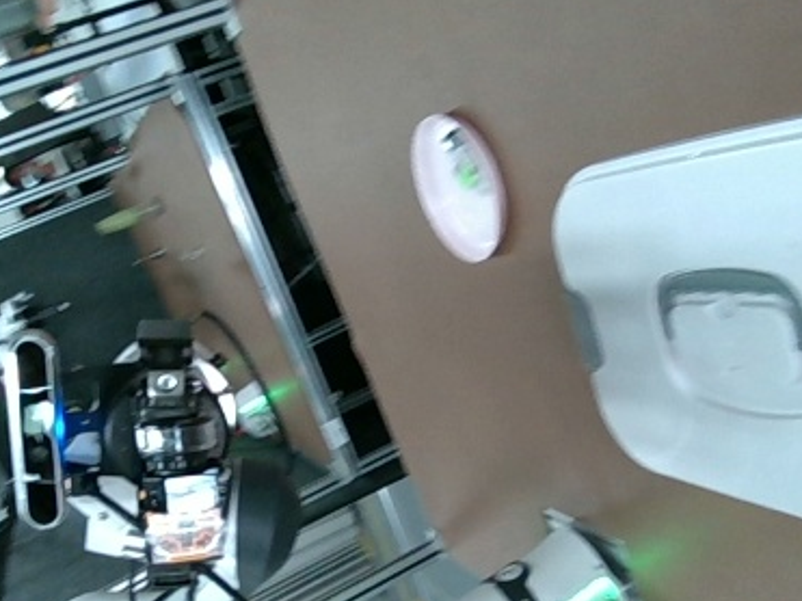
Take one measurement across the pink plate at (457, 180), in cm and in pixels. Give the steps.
True size ≈ 18.0 cm
Edge pixels: (435, 116), (483, 259)
Apparent size = √((483 - 435)² + (259 - 116)²) = 151 px
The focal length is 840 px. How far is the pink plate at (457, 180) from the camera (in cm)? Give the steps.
Depth = focal length · true size / apparent size = 840 · 18.0 / 151 = 100.1 cm
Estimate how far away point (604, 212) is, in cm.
56.5
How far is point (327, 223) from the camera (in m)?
1.581
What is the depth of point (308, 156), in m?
1.513
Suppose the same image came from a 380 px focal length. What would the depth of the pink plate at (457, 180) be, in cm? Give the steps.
Depth = focal length · true size / apparent size = 380 · 18.0 / 151 = 45.3 cm
